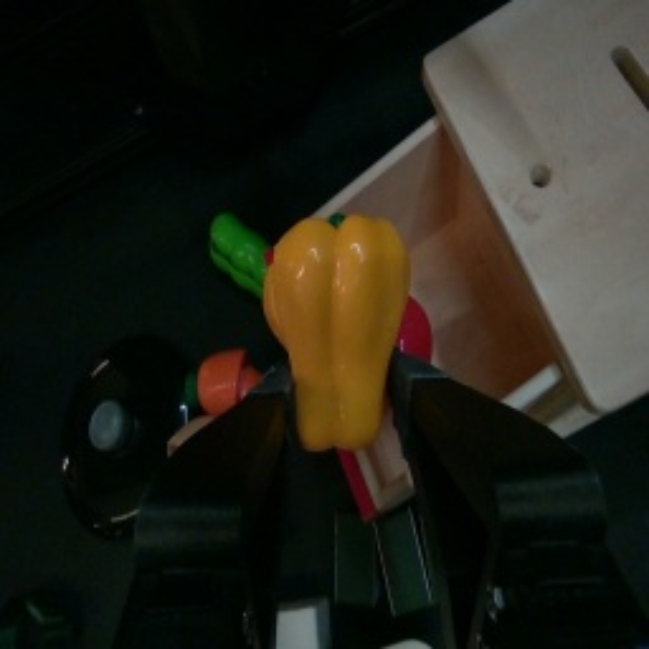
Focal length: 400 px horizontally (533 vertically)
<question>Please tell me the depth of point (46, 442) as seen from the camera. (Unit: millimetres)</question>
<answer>227 millimetres</answer>
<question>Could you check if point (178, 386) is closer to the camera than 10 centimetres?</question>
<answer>nope</answer>
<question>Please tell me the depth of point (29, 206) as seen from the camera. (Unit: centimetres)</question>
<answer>27.4 centimetres</answer>
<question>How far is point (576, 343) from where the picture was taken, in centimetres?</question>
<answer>11.4 centimetres</answer>
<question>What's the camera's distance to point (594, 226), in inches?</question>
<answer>4.8 inches</answer>
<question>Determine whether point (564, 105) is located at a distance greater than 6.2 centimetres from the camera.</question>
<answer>yep</answer>
